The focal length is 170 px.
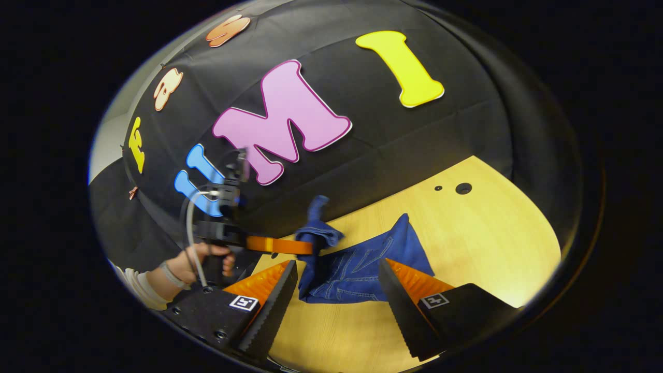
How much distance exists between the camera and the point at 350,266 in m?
0.400

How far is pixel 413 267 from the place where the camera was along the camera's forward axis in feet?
0.913

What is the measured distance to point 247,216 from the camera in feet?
2.012

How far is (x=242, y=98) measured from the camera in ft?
1.150

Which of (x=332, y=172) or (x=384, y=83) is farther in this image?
(x=332, y=172)

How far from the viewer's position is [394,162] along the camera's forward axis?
48.7 centimetres

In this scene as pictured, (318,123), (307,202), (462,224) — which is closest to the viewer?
(462,224)

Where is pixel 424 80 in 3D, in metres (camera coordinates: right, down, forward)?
(0.264, -0.359, 0.320)

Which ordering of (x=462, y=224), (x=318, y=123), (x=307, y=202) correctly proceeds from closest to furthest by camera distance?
(x=462, y=224)
(x=318, y=123)
(x=307, y=202)

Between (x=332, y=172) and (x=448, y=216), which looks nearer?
(x=448, y=216)

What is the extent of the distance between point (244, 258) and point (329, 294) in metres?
0.599

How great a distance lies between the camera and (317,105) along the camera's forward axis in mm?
379

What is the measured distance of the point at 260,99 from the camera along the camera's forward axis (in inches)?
14.14

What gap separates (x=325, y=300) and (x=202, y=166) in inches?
24.40

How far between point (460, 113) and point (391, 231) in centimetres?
48.9

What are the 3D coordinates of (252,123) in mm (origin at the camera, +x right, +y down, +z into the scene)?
(-227, -216, 397)

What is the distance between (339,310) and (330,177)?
0.423 meters

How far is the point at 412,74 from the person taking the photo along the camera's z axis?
313 mm

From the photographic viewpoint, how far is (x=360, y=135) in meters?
0.431

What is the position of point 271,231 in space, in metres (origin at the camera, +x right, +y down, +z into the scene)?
(-0.266, 0.202, 0.671)

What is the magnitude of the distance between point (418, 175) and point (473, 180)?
198mm

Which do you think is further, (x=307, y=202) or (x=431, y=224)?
(x=307, y=202)

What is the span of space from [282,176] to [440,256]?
49.7cm
